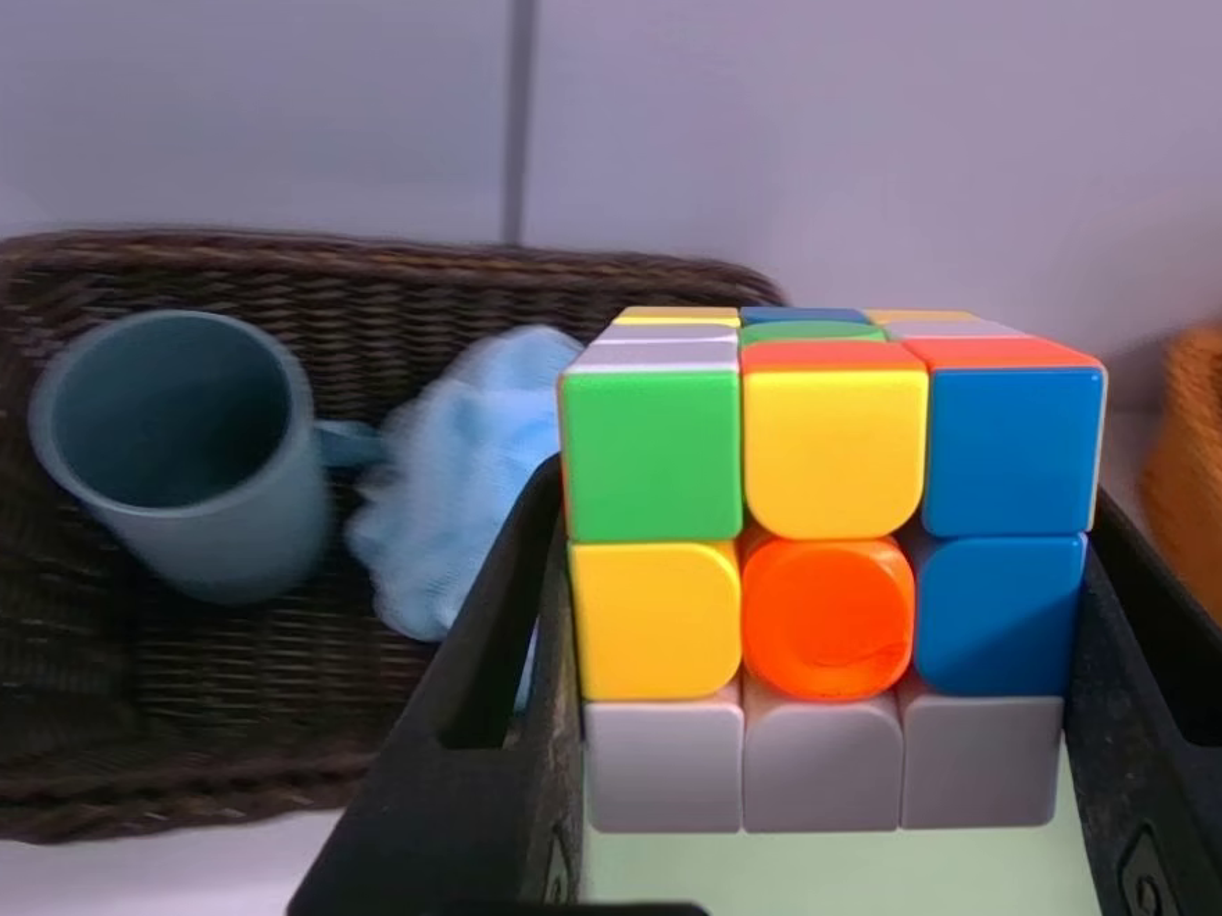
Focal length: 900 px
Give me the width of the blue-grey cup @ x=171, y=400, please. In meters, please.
0.080 m
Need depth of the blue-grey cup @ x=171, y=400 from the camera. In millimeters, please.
328 mm
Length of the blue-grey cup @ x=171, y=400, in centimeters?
11.6 cm
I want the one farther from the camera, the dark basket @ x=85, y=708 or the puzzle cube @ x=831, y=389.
the dark basket
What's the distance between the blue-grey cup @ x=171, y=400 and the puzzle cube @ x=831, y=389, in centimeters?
32.4 cm
